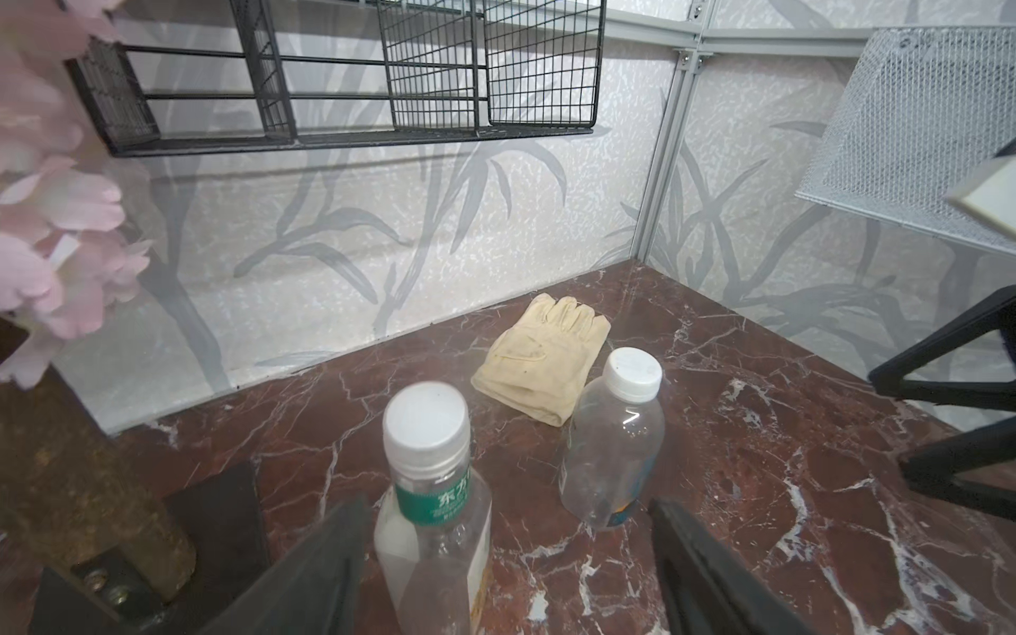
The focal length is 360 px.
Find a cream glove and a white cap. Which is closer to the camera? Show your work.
Cream glove: at (541, 358), depth: about 50.6 cm
White cap: at (425, 424), depth: about 16.2 cm
Comparison: 16.2 < 50.6
Closer: white cap
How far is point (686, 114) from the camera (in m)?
0.690
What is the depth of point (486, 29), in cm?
41.0
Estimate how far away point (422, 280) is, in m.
0.560
